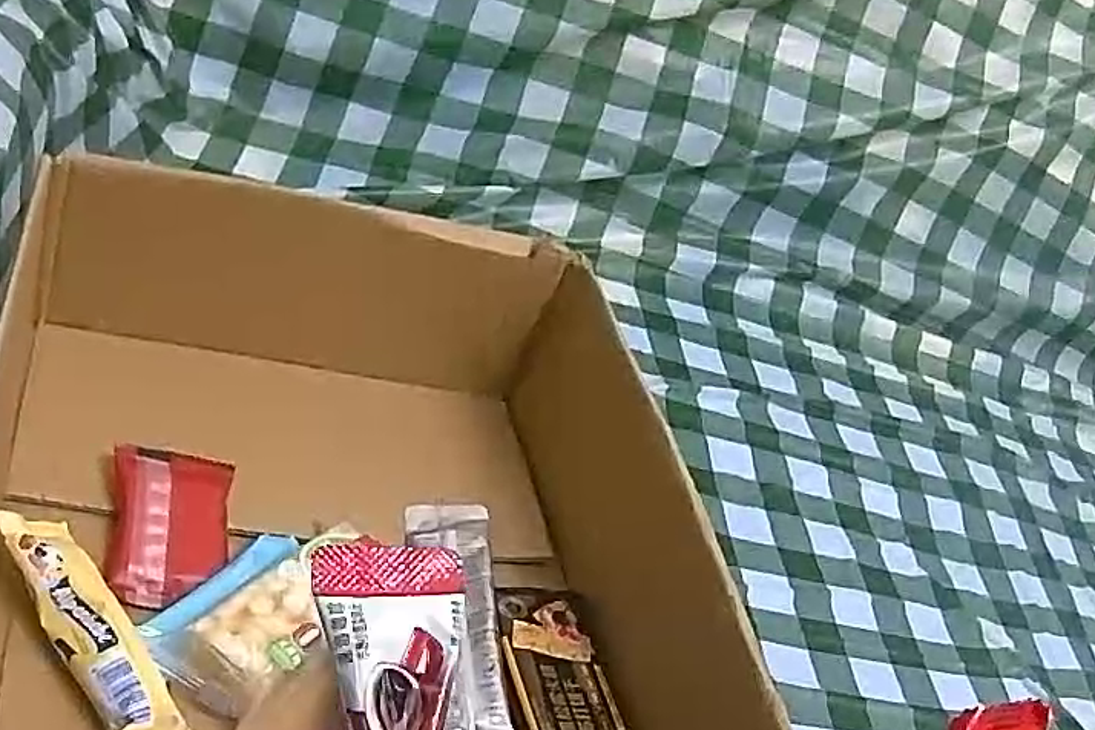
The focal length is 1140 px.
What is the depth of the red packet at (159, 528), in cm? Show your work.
Real size ≈ 5.1 cm
Edge pixels: (111, 524), (227, 534)
Size in pixels = √((227 - 111)² + (534 - 524)²) = 116 px
Distance = focal length × real size / size in pixels = 1140 × 5.1 / 116 = 50.1 cm
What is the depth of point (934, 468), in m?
0.79
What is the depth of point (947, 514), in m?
0.76
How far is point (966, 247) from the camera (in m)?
0.89
